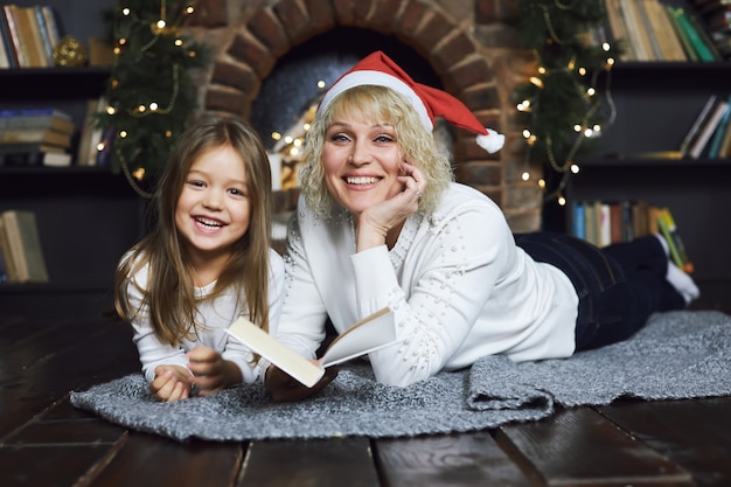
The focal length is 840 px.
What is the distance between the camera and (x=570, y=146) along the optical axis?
3.23 metres

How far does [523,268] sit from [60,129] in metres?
2.27

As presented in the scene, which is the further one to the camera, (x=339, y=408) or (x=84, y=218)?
(x=84, y=218)

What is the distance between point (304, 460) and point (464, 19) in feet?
8.38

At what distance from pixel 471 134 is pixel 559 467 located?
2.41 m

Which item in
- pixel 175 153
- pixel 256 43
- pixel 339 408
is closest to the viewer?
pixel 339 408

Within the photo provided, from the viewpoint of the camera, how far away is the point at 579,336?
1947 millimetres

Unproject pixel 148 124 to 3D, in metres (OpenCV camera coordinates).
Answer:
(-0.79, -0.43, 3.05)

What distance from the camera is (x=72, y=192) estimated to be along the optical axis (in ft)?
11.9

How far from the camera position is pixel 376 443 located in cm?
120

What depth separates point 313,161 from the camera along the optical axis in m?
1.64

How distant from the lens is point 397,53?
3.50 metres

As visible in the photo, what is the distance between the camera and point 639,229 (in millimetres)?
3451

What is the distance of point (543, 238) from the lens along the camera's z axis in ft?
7.52

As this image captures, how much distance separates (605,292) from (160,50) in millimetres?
1922

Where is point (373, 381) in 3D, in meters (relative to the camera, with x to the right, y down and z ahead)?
(0.01, 0.25, 1.52)

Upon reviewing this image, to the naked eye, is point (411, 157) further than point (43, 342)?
No

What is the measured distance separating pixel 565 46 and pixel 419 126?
1832mm

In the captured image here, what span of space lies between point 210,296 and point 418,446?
2.00ft

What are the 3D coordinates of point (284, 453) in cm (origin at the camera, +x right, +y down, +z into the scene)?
(-11, 29, 115)

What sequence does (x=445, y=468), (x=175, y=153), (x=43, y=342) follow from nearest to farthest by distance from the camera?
(x=445, y=468) < (x=175, y=153) < (x=43, y=342)

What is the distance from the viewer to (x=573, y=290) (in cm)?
196

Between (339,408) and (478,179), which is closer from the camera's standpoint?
(339,408)
